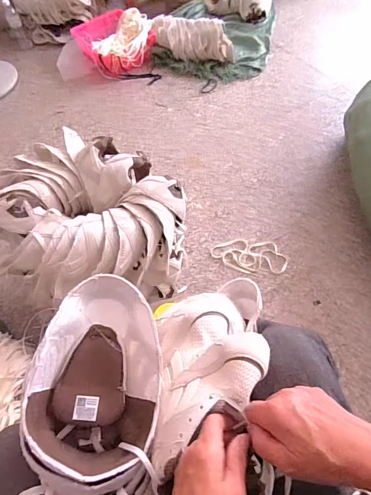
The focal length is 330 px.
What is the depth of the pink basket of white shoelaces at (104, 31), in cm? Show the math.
Edge pixels: (89, 59), (153, 29)
True span ≈ 34.0 cm
Span in pixels = √((153 - 89)² + (59 - 29)²) = 71 px
Distance from the camera = focal length · true span / span in pixels = 330 · 34.0 / 71 = 158.0 cm
